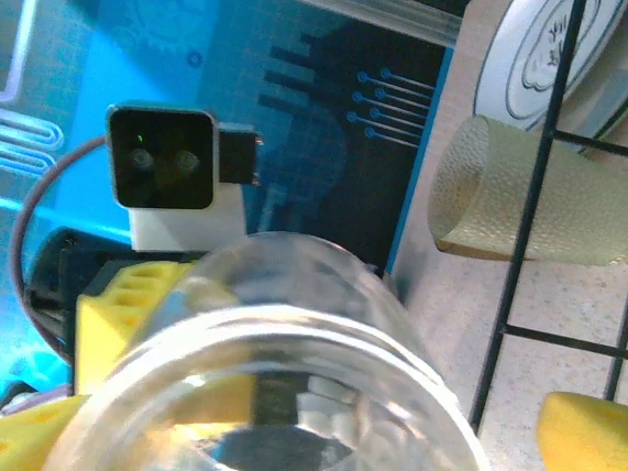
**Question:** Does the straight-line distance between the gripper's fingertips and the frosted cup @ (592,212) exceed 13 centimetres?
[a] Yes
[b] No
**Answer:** a

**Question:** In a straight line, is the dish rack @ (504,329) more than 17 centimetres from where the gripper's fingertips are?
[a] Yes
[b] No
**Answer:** b

